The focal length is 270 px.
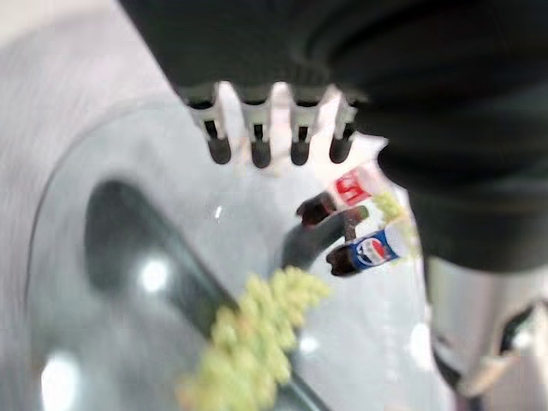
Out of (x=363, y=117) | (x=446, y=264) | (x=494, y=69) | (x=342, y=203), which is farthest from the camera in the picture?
(x=342, y=203)

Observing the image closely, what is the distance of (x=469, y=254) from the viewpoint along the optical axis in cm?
10.6

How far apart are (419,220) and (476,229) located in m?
0.021

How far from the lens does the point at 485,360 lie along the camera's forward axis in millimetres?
151

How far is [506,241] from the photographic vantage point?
9.4 cm

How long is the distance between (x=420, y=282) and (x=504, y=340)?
0.691m

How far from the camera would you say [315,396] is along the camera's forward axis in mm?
393

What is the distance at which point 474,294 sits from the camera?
0.120 m

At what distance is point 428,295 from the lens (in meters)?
0.150

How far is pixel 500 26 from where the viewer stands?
37mm

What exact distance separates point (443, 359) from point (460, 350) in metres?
0.021

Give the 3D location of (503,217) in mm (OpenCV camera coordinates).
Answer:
(72, -2, 86)

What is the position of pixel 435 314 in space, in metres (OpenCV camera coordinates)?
(0.090, 0.053, 0.153)

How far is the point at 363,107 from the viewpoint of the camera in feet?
0.214

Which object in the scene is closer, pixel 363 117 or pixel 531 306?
pixel 363 117

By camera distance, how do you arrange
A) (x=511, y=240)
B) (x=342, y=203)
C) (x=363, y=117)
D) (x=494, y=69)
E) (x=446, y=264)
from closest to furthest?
(x=494, y=69)
(x=363, y=117)
(x=511, y=240)
(x=446, y=264)
(x=342, y=203)

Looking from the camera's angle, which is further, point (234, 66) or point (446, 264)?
point (446, 264)

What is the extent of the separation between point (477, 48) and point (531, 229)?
75mm

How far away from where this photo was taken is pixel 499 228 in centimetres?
9.0

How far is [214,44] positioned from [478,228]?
0.101 meters

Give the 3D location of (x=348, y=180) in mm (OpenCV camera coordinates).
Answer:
(116, -69, 442)
